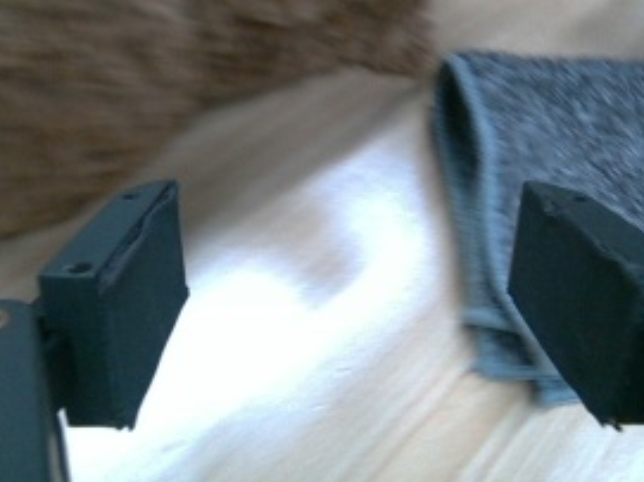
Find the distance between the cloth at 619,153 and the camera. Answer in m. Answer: 0.211 m
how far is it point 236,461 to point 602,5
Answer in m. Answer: 0.310 m
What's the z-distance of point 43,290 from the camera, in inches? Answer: 2.8 in
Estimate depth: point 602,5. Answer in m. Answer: 0.294 m
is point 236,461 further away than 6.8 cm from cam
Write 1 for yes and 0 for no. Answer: 1
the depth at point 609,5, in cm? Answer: 29.5 cm
